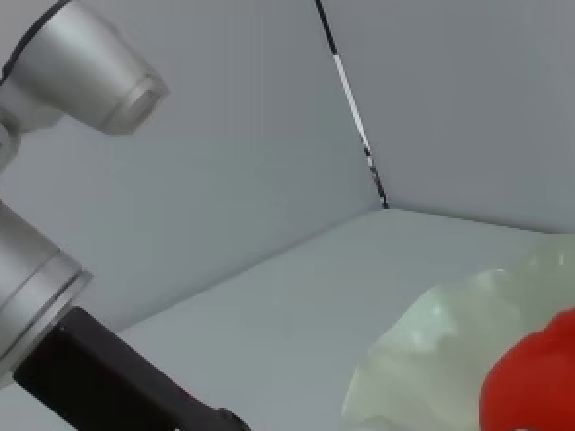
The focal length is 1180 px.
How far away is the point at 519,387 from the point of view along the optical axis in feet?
1.541

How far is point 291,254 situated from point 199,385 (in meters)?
0.225

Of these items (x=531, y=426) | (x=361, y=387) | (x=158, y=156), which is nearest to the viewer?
(x=531, y=426)

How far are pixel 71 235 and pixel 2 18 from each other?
16.4cm

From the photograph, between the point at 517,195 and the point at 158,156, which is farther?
the point at 158,156

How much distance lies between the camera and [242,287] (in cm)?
92.2

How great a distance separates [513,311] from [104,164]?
408mm

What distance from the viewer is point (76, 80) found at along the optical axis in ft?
1.360

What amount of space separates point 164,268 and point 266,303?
0.363 ft

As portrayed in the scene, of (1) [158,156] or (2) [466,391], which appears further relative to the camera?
(1) [158,156]

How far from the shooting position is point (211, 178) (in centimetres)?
94.5

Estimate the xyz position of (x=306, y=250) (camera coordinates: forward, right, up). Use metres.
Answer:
(0.955, 0.016, -0.028)

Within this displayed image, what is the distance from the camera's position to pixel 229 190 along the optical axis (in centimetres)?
95.2

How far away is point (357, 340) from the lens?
0.737 meters

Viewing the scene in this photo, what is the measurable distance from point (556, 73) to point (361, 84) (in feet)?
0.841

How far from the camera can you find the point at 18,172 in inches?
34.95

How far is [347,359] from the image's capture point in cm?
71.6

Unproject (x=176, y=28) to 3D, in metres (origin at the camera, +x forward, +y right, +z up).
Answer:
(0.918, -0.084, 0.143)

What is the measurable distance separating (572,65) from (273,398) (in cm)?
26.9

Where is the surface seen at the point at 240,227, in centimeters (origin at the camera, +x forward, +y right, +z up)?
(96.0, -3.8, -1.0)

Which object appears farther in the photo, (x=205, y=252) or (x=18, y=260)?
(x=205, y=252)

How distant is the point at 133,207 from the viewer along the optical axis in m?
0.924

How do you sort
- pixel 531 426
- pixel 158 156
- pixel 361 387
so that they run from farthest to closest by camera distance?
pixel 158 156 → pixel 361 387 → pixel 531 426
